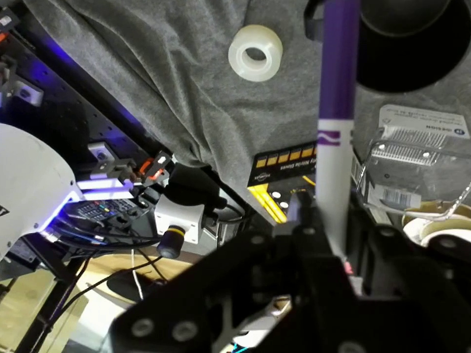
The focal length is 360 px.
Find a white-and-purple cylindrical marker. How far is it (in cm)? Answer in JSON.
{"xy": [329, 204], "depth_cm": 15.0}
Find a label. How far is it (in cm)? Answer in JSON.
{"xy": [416, 119], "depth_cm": 36.2}
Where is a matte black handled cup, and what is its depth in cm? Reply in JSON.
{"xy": [416, 33], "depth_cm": 29.9}
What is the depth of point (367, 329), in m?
0.075
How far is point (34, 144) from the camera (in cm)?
48.9
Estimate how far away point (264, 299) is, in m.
0.122
